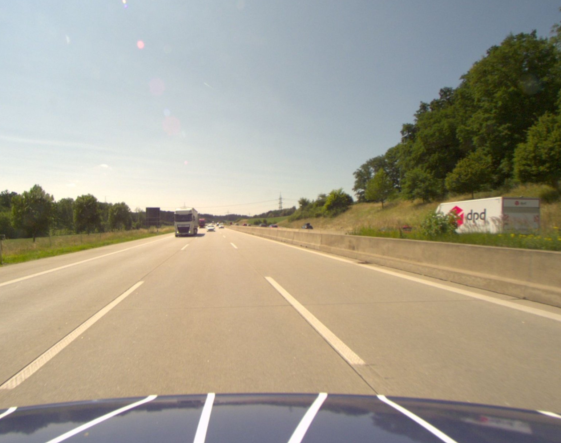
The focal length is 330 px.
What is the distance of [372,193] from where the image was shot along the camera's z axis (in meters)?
81.0

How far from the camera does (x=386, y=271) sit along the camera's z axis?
11.4m

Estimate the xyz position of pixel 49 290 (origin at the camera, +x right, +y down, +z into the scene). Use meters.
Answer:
(-6.29, 1.87, 7.84)

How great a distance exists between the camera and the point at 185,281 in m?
9.30

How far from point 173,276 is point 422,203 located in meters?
62.6

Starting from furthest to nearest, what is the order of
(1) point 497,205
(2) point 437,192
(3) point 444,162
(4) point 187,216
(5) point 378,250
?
1. (3) point 444,162
2. (2) point 437,192
3. (4) point 187,216
4. (1) point 497,205
5. (5) point 378,250

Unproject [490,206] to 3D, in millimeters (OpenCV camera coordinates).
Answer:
(14346, -1049, 27433)

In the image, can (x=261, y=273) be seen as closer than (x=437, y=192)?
Yes

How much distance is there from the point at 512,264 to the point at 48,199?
1705 inches

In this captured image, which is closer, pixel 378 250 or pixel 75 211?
pixel 378 250

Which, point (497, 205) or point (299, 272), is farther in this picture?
point (497, 205)

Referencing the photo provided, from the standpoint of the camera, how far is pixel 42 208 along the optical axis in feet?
115

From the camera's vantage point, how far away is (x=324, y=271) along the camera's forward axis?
11340 mm

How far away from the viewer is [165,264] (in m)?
13.2

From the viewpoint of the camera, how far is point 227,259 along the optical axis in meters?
15.4

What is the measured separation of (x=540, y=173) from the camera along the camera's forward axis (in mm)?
42782

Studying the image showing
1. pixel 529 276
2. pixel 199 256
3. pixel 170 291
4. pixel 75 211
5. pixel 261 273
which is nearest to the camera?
pixel 529 276

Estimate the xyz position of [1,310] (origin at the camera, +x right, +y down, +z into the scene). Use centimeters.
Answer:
(-581, 185, 578)

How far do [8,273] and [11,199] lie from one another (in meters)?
31.8

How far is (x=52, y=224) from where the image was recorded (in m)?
36.9

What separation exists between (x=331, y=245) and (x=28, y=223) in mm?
36888

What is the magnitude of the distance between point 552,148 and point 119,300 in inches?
1836

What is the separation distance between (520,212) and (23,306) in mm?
28076
